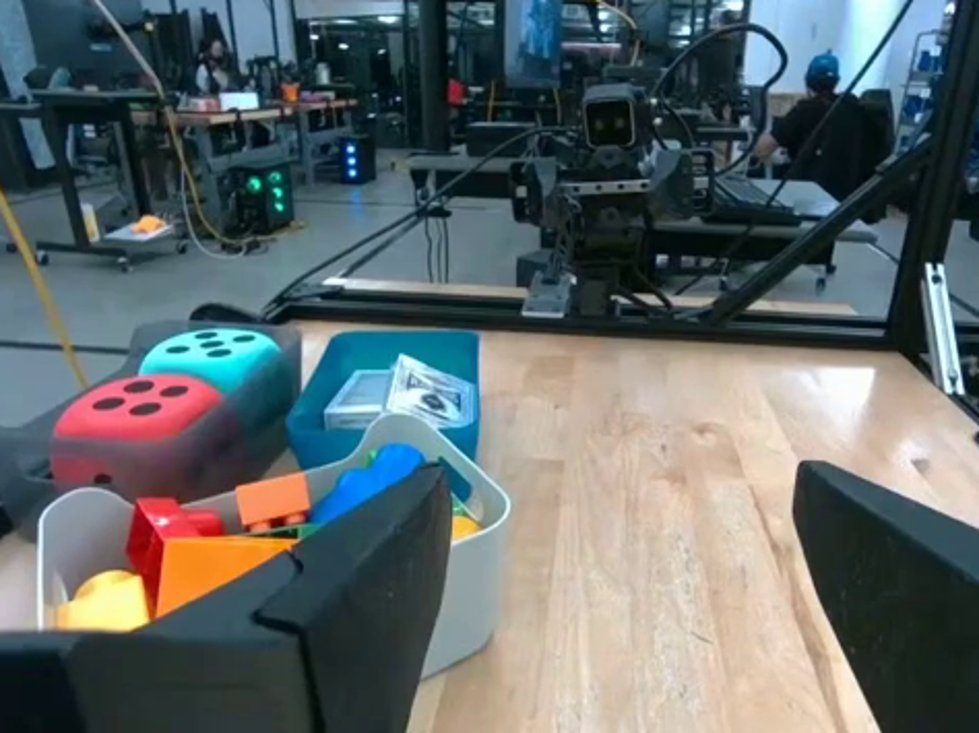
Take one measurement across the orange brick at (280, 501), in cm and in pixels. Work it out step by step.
True size ~ 3.4 cm
Endpoints: (240, 510), (309, 496)
Size in the image = sqrt((309 - 240)**2 + (510 - 496)**2) = 70 px
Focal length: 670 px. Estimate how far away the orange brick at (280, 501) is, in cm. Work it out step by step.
Distance from the camera = focal length * true size / size in the image = 670 * 3.4 / 70 = 32.5 cm
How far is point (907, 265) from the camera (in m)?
0.740
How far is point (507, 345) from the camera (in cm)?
75.0
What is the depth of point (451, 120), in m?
1.220
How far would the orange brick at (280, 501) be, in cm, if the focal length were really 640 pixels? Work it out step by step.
Distance from the camera = focal length * true size / size in the image = 640 * 3.4 / 70 = 31.1 cm
